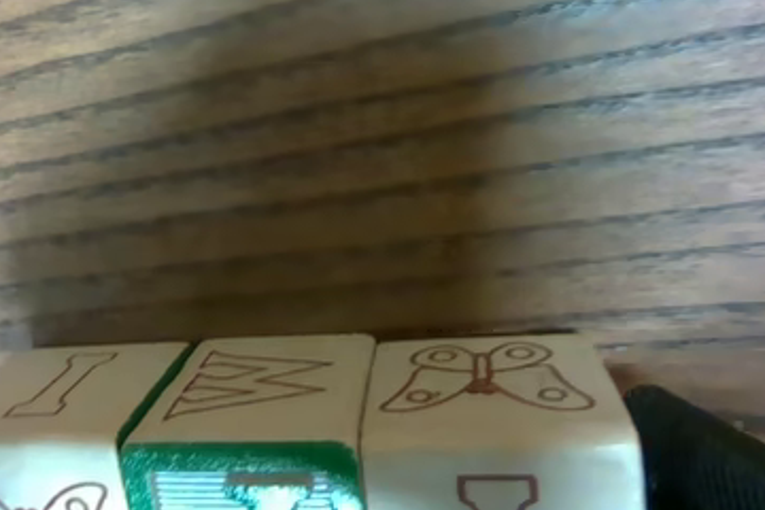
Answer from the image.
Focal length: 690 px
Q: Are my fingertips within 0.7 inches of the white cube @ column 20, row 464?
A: Nope.
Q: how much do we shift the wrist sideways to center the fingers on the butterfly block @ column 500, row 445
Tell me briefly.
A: From here, 0.9 inches to the right.
